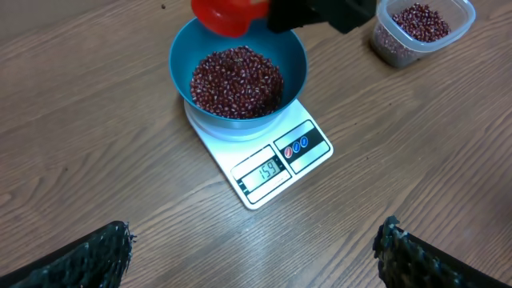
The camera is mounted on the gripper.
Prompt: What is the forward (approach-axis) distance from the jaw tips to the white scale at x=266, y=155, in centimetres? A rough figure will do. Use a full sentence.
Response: In the pointing direction, the distance still to close between the jaws and the white scale at x=266, y=155 is 24 centimetres.

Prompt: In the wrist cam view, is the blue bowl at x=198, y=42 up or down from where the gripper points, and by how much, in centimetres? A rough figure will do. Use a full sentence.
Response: To bring the jaws onto the blue bowl at x=198, y=42 vertically in the wrist view, the gripper should travel 4 centimetres up.

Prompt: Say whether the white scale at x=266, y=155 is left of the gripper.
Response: No.

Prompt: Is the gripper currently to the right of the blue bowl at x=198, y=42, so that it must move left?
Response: Yes.

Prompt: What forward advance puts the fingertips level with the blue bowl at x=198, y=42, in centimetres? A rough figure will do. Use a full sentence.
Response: In the pointing direction, the distance still to close between the jaws and the blue bowl at x=198, y=42 is 30 centimetres.

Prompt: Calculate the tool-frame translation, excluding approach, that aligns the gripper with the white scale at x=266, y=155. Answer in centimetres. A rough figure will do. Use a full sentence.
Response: In the gripper frame, pointing the fingers straight at the white scale at x=266, y=155 calls for a shift of 1 centimetre right and 10 centimetres down.

